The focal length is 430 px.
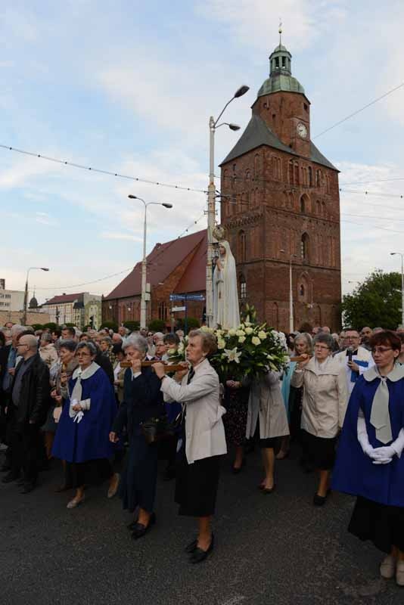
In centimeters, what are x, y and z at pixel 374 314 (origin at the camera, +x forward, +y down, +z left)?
(4806, 141, -1953)

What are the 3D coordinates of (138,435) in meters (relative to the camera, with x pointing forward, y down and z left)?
(4.02, 1.25, 0.60)

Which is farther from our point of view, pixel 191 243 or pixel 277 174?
pixel 191 243

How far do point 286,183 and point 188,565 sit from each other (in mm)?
46492

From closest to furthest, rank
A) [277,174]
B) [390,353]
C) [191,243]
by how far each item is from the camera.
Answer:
[390,353] < [277,174] < [191,243]

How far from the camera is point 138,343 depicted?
157 inches

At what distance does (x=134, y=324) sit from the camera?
41781 mm

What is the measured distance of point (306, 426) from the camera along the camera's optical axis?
4.95m

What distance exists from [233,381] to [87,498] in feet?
7.13

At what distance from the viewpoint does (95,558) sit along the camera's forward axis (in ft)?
11.7

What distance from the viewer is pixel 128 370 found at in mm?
4188

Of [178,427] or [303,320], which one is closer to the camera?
[178,427]

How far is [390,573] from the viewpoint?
3248 millimetres

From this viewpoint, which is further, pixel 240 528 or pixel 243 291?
pixel 243 291

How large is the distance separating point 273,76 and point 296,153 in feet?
35.2

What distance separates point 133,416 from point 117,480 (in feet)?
5.30

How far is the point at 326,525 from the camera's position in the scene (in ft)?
13.5

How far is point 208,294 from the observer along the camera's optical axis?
32.8 feet

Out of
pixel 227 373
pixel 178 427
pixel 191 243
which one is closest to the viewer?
pixel 178 427

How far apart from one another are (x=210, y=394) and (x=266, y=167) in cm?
4439

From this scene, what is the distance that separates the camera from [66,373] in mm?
5234

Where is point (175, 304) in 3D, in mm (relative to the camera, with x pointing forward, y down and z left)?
(56250, 250, 3551)

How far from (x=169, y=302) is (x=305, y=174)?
2345cm
